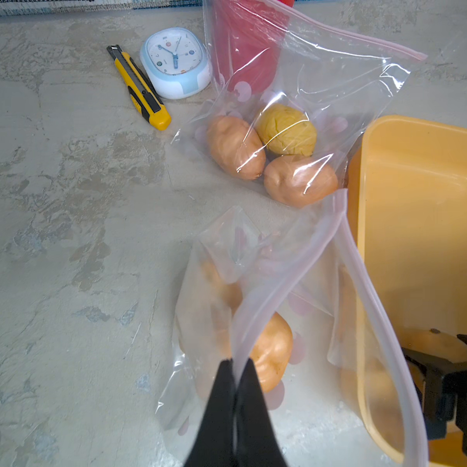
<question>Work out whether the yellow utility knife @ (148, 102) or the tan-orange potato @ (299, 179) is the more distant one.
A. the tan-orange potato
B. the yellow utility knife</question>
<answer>B.</answer>
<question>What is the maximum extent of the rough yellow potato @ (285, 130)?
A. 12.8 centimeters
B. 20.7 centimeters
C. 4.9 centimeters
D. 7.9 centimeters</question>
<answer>D.</answer>
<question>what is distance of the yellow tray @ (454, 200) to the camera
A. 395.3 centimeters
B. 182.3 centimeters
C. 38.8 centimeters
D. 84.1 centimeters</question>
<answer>C.</answer>
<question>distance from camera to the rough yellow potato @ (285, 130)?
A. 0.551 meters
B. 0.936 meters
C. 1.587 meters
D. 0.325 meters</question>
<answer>D.</answer>
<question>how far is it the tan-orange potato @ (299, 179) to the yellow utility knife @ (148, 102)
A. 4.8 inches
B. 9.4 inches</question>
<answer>B.</answer>
